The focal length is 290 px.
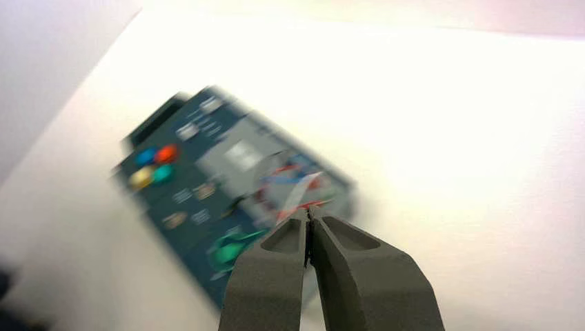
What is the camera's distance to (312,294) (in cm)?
37.8

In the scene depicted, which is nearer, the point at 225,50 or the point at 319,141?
the point at 319,141

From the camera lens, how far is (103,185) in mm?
568

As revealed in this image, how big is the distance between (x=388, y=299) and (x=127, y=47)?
2.935 feet

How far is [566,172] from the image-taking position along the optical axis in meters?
0.395

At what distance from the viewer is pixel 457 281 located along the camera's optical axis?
1.202ft

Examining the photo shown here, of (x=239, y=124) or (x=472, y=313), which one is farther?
(x=239, y=124)

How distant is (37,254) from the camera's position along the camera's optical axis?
1.745ft

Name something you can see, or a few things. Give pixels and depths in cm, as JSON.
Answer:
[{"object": "box", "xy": [228, 207], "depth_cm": 38.9}]

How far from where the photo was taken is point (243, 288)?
0.231 feet

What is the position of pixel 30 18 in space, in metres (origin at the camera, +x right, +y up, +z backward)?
(-0.556, 0.312, -0.623)

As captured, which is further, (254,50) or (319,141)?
(254,50)

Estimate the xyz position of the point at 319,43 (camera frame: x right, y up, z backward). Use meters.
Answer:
(0.060, 0.251, -0.610)

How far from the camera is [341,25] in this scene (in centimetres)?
62.0

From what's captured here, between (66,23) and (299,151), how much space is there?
2.243 ft

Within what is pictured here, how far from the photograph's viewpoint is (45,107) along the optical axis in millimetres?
686

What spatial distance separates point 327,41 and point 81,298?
647 millimetres

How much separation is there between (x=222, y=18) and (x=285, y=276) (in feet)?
2.550
